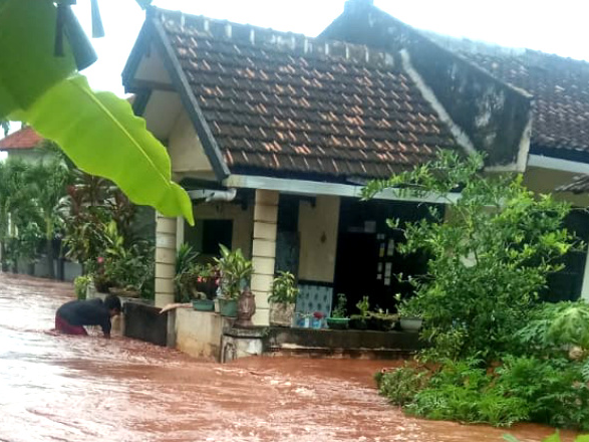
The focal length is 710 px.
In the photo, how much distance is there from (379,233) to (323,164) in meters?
2.56

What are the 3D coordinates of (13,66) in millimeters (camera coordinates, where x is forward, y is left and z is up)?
(1923, 775, 425)

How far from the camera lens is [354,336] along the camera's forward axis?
9989 millimetres

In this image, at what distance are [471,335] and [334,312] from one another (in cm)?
336

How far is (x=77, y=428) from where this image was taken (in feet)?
18.6

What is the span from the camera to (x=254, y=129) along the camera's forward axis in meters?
9.56

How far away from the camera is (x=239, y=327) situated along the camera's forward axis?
9277mm

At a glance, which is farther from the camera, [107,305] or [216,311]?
[107,305]

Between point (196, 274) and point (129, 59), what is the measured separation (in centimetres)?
350

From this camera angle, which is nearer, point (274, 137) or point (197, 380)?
point (197, 380)

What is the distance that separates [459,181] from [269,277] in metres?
2.89

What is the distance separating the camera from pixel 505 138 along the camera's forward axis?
1019 centimetres

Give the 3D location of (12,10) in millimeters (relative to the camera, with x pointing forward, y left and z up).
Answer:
(1863, 754, 562)

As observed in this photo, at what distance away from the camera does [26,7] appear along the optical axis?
6.11ft

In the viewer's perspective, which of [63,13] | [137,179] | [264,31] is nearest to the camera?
[63,13]

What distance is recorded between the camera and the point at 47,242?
928 inches

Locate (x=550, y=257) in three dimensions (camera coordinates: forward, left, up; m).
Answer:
(7.96, -2.84, -0.41)

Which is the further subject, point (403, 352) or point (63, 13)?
point (403, 352)

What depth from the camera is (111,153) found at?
2.81 metres

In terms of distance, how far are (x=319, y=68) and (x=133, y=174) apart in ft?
29.4

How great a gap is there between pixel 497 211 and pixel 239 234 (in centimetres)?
649

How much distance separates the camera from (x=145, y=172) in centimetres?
292

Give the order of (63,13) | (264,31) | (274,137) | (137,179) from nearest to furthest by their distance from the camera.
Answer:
(63,13), (137,179), (274,137), (264,31)
